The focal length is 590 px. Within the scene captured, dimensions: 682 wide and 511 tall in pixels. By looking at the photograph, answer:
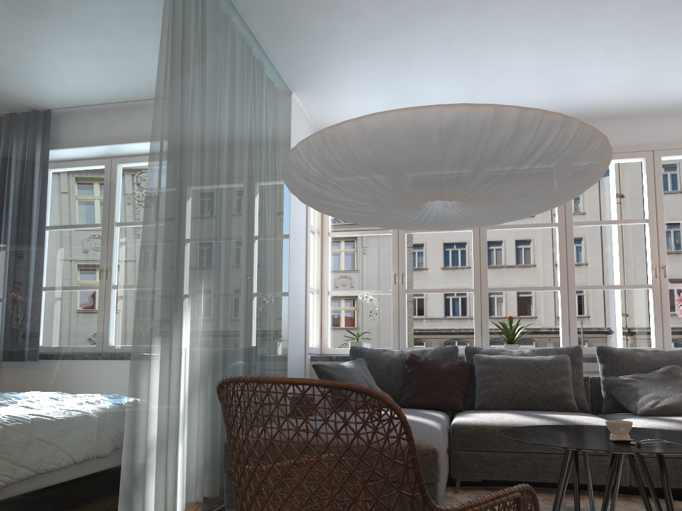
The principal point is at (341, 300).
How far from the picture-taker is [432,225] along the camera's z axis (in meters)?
2.99

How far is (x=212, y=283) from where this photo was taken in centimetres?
302

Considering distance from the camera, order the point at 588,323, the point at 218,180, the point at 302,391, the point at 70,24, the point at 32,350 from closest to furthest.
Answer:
the point at 302,391 → the point at 32,350 → the point at 70,24 → the point at 218,180 → the point at 588,323

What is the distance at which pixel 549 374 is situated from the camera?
398 cm

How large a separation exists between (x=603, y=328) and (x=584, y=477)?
2154 inches

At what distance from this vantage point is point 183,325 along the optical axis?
8.88 feet

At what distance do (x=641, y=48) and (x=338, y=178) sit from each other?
105 inches

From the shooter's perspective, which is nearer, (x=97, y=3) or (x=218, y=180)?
(x=97, y=3)

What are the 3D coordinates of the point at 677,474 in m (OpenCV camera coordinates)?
(1.78, 0.92, 3.12)

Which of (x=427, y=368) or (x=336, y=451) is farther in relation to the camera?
(x=427, y=368)

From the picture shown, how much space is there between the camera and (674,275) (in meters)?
48.4

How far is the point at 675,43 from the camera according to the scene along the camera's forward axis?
376cm

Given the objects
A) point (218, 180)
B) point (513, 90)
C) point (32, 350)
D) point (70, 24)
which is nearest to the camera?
point (32, 350)

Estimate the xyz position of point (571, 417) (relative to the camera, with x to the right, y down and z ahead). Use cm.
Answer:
(137, 70, 350)

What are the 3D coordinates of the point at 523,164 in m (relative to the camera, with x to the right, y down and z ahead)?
(0.68, -0.51, 2.21)

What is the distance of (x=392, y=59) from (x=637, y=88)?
74.3 inches

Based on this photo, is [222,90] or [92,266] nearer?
[92,266]

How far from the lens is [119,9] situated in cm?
225

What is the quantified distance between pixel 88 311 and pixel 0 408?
1.56 ft

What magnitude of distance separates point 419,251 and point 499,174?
60.9 m

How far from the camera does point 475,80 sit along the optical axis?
13.9ft

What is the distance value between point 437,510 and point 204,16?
272cm

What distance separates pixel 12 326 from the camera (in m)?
1.69
